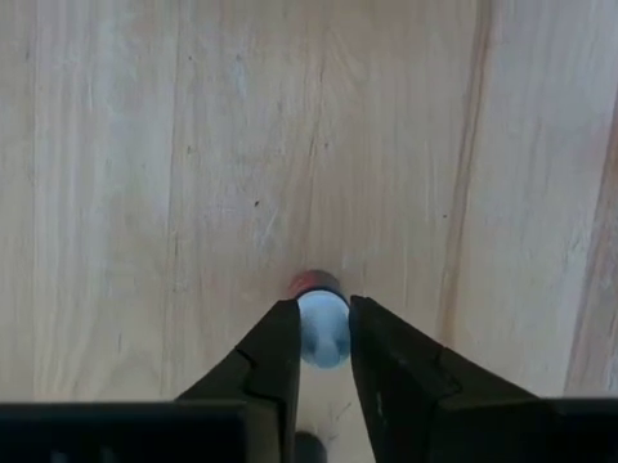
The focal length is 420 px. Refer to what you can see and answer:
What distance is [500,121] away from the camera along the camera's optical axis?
0.138 m

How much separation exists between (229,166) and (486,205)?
0.085 meters

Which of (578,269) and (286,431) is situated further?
(578,269)

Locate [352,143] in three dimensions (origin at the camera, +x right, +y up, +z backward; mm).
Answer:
(14, 29, -137)

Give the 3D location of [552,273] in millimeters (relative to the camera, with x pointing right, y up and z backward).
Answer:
(82, -14, -145)

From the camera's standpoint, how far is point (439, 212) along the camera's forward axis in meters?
0.140

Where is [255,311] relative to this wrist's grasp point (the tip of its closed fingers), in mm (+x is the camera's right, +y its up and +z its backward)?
(-21, -7, -32)

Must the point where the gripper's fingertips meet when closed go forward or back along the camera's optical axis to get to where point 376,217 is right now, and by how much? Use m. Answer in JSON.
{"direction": "forward", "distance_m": 0.030}

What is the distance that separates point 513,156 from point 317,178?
0.209 ft

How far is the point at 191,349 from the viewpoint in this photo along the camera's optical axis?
0.142 meters

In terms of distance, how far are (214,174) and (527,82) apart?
10.4 cm

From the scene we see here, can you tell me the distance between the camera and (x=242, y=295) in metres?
0.141

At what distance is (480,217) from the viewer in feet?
0.463

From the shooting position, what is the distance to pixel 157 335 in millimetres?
141

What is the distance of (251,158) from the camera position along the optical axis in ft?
0.445

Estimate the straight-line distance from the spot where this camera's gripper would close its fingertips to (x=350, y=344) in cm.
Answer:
1.4

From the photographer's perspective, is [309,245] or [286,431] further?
[309,245]

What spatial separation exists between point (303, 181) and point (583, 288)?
4.00 inches

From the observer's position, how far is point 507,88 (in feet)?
0.449

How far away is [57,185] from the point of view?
0.134 m

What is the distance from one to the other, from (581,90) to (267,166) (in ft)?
0.339

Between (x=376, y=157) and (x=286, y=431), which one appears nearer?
(x=286, y=431)

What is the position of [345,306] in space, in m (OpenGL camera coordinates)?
(0.010, -0.021, -0.116)

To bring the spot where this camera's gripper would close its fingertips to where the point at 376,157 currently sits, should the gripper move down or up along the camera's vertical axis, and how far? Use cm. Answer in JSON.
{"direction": "up", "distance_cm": 4.4}

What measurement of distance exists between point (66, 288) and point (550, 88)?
17.3 cm
